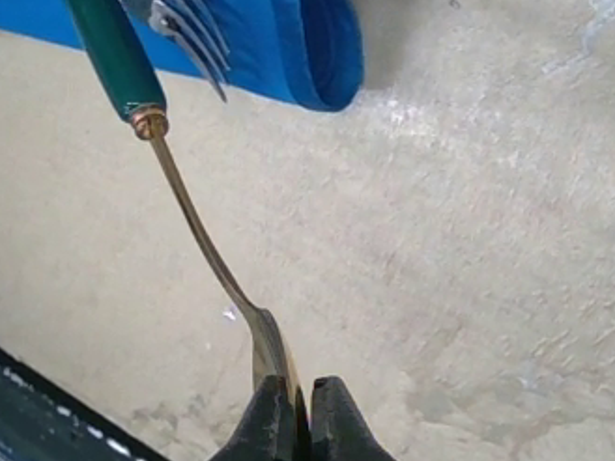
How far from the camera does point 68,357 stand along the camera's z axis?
365 millimetres

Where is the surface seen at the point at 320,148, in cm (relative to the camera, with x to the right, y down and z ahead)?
(0.4, -2.4, 24.2)

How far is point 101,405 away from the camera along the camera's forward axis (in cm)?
36.7

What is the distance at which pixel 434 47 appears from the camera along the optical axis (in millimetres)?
210

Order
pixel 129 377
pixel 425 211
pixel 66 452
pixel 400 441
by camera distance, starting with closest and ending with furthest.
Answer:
1. pixel 425 211
2. pixel 400 441
3. pixel 129 377
4. pixel 66 452

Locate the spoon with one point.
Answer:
(199, 221)

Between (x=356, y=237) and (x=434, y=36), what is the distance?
66mm

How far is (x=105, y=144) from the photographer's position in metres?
0.295

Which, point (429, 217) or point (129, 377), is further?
point (129, 377)

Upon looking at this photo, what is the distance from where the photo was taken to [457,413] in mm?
250

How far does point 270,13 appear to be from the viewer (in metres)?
0.200

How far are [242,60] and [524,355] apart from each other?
114 millimetres

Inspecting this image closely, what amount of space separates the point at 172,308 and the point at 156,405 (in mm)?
57

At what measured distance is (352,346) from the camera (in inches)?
10.41

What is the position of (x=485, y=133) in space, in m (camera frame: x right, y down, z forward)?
(0.045, -0.024, 0.210)

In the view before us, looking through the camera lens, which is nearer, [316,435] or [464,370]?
[316,435]

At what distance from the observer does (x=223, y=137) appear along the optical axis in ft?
0.858

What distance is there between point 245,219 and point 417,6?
9.4cm
